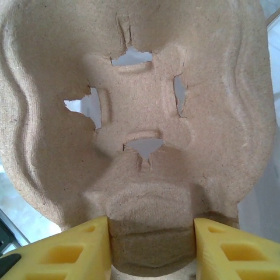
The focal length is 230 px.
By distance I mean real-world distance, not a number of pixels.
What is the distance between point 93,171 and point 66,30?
0.06 metres

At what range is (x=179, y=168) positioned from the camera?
10.3 cm

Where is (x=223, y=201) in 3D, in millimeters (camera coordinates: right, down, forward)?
(36, 26, 97)

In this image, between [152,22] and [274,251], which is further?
[152,22]

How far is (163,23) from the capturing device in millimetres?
95

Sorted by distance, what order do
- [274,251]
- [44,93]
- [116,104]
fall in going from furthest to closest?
[116,104], [44,93], [274,251]

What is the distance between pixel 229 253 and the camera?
0.228ft

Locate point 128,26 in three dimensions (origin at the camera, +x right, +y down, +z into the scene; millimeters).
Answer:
(-5, -46, 94)

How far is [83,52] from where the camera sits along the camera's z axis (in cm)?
10.2

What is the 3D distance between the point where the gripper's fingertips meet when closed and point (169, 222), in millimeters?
10

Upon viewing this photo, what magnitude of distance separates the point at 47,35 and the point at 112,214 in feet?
0.24

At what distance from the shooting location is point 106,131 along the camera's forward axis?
0.367 feet

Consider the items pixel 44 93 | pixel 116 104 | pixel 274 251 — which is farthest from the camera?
pixel 116 104

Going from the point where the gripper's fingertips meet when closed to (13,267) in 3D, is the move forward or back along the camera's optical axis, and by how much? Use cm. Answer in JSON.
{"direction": "back", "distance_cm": 3.3}

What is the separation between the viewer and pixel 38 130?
0.09 m

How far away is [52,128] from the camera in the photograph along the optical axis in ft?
0.30

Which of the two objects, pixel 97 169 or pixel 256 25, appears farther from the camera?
pixel 97 169

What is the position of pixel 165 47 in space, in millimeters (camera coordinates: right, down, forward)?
(12, -42, 104)

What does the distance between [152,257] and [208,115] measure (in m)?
0.06

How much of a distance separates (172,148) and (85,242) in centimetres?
6.0

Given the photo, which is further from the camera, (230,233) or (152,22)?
(152,22)

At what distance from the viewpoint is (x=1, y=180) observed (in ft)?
1.34

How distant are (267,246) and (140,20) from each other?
0.09 m

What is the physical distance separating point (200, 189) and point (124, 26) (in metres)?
0.07

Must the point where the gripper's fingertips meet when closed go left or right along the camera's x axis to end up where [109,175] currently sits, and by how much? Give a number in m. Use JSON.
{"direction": "left", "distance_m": 0.019}

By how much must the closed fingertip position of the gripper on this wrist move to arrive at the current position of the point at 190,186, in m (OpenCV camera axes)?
(0.016, -0.017, 0.003)

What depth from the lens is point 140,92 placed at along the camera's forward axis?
10.8 cm
